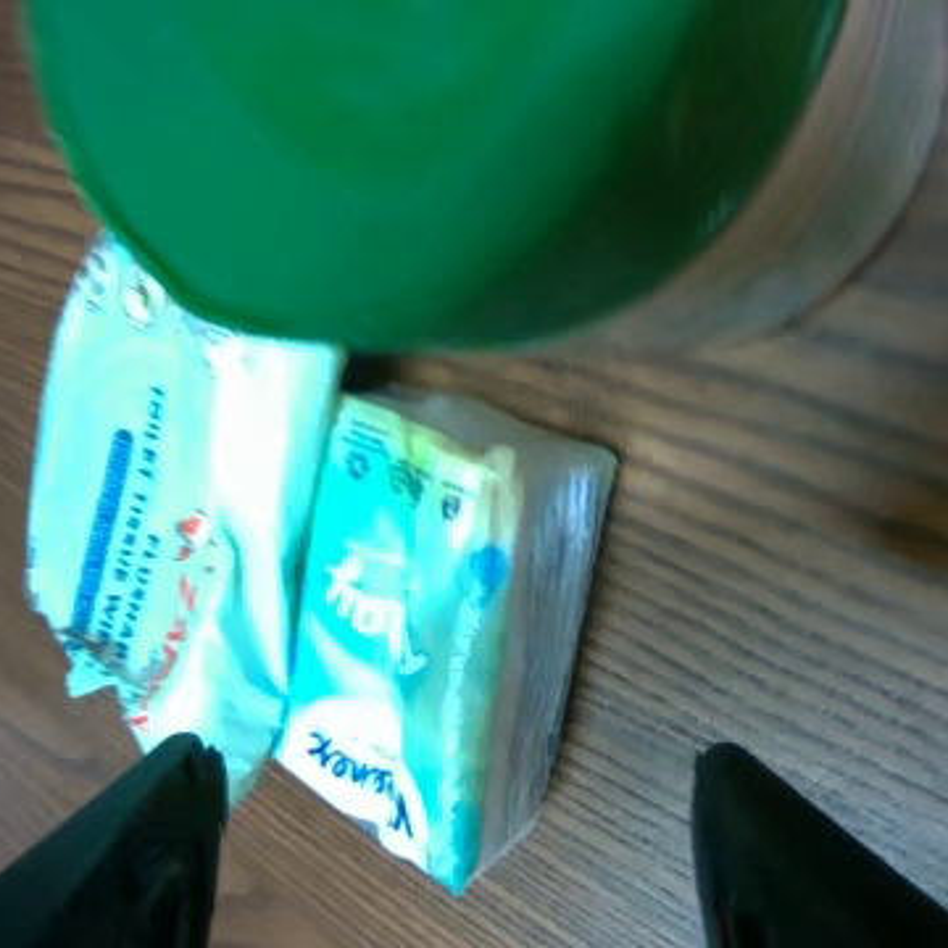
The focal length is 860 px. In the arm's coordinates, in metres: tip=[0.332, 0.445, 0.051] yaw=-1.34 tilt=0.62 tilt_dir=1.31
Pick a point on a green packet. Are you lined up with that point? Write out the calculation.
Green packet: pixel (459, 496)
Spot straight below the gripper: (657, 638)
Offset right in the image ≈ -0.022 m
Offset up in the image ≈ 0.026 m
Image right, in the arm's axes = (cos(yaw), sin(yaw)) = (cos(-1.34), sin(-1.34)) = (0.229, -0.973)
Image up, in the arm's axes = (-sin(yaw), cos(yaw)) = (0.973, 0.229)
Move = offset right × image right + offset up × image up = -0.022 × (0.229, -0.973) + 0.026 × (0.973, 0.229) = (0.020, 0.027) m
Goal = tip + move = (0.332, 0.445) + (0.020, 0.027) = (0.352, 0.472) m
Distance to move = √(0.020² + 0.027²) = 0.034 m
Lined up (within 0.02 m)? 0.034 ≥ 0.02, so no
